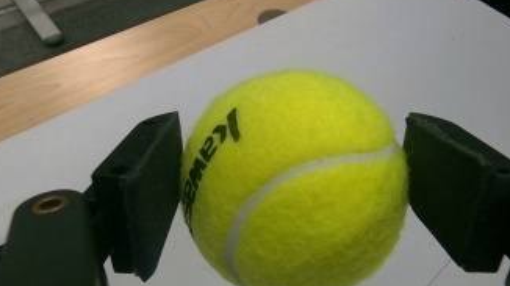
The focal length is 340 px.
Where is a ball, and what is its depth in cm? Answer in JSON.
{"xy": [294, 183], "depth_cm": 6.6}
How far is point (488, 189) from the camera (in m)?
0.073
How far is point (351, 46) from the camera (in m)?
0.386
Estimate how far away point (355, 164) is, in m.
0.069
